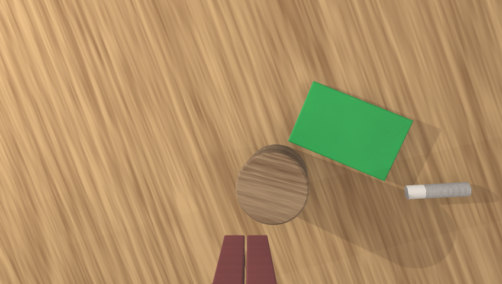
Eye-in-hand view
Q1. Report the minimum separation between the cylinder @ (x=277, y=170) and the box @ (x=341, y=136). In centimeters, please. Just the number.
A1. 0.5

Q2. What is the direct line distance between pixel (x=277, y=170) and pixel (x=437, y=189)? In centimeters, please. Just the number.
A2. 12.5

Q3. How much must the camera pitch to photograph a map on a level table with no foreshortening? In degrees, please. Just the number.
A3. 10

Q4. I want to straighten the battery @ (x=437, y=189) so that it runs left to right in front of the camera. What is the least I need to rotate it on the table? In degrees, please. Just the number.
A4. 5

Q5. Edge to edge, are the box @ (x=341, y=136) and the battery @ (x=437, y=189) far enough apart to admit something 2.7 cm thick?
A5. No.

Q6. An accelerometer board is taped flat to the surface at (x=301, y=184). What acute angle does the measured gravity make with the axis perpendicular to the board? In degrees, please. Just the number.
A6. 0

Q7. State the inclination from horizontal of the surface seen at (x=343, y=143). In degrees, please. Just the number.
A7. 0

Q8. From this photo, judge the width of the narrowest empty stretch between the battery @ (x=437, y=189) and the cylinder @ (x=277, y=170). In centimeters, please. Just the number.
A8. 7.4

